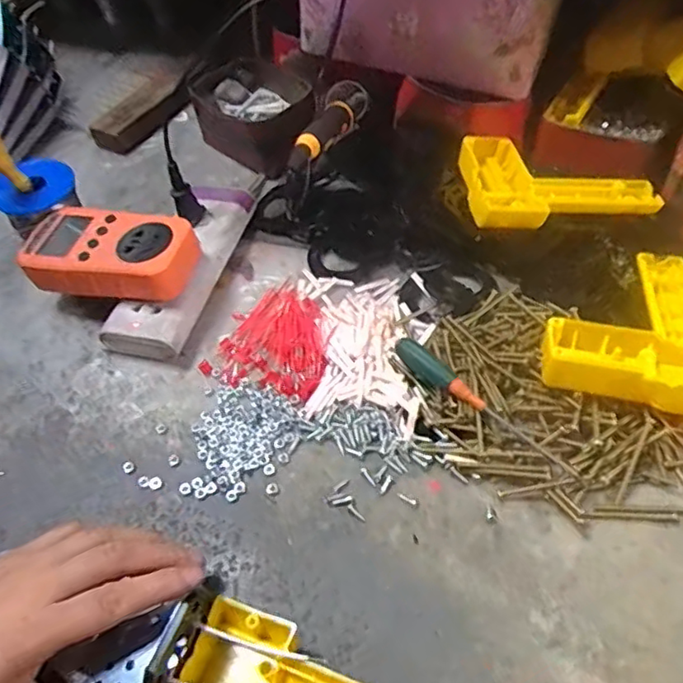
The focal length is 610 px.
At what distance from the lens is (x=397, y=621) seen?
0.341 metres

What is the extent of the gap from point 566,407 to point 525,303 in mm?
98

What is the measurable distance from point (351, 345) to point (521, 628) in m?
0.214

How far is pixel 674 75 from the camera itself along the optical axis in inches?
18.51

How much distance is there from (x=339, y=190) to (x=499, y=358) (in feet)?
0.729

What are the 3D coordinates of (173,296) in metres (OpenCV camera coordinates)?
(-0.125, -0.033, 0.452)

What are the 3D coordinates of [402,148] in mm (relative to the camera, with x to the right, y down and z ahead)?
(57, -179, 566)

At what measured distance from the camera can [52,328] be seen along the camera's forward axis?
18.78 inches

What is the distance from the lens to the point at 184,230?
1.478ft

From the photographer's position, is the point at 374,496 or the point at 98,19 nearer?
the point at 374,496

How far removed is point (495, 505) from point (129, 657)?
0.731ft

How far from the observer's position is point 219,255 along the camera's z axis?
488mm

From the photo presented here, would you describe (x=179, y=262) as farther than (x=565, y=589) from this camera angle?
Yes

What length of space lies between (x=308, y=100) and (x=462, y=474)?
0.354 meters

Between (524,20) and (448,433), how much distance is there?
31.8 cm

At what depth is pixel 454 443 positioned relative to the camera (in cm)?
40.0

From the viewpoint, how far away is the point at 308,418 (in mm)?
418

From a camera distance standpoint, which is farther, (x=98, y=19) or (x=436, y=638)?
(x=98, y=19)

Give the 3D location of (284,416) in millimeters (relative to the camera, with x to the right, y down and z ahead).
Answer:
(-40, 52, 419)

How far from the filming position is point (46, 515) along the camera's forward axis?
38.4 centimetres

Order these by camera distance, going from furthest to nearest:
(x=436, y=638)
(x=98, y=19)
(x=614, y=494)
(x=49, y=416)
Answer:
(x=98, y=19) > (x=49, y=416) > (x=614, y=494) > (x=436, y=638)

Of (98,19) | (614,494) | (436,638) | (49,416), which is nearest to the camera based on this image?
(436,638)

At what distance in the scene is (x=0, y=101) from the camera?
1.898 feet
